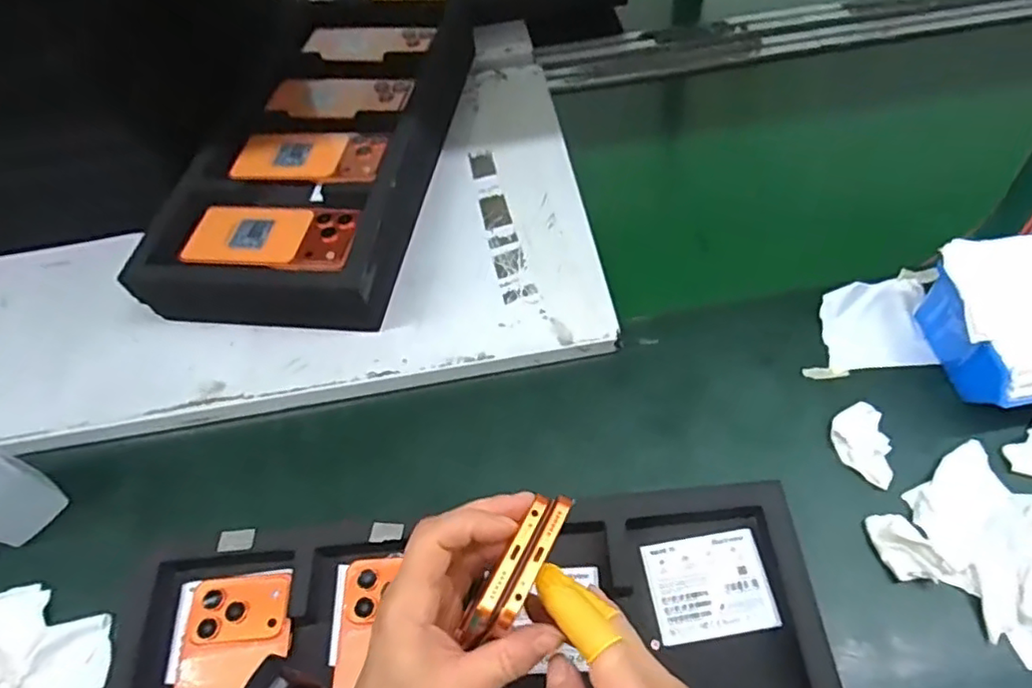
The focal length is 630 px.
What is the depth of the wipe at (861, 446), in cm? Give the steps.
Endpoints: (858, 401), (886, 490)
Physical size ≈ 7.5 cm
Size in the image = √((886 - 858)² + (490 - 401)²) = 93 px
Depth = focal length × physical size / size in the image = 630 × 7.5 / 93 = 50.8 cm
